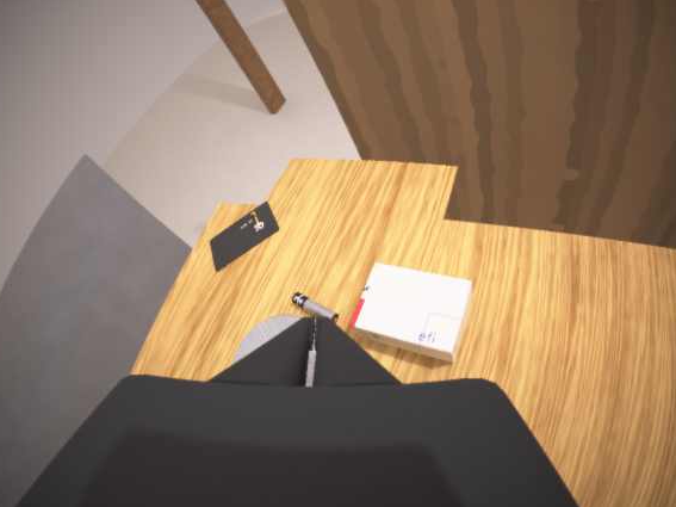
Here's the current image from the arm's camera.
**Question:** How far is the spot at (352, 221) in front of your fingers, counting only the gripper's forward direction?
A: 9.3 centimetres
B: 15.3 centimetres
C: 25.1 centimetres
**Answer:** B

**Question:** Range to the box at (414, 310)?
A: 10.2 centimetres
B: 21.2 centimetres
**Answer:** B

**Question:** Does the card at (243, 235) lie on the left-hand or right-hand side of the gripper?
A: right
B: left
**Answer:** B

